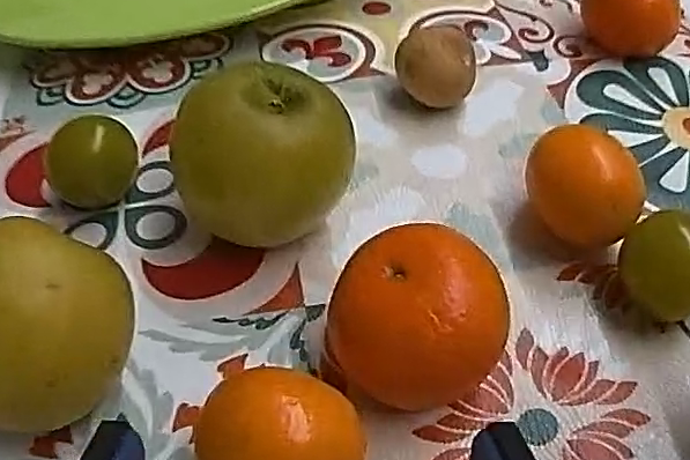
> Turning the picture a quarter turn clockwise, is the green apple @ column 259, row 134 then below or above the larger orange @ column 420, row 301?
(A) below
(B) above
B
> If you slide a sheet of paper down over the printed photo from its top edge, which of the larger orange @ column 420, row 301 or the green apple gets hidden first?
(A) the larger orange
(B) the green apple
B
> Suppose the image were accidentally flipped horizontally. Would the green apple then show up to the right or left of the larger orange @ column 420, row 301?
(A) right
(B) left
A
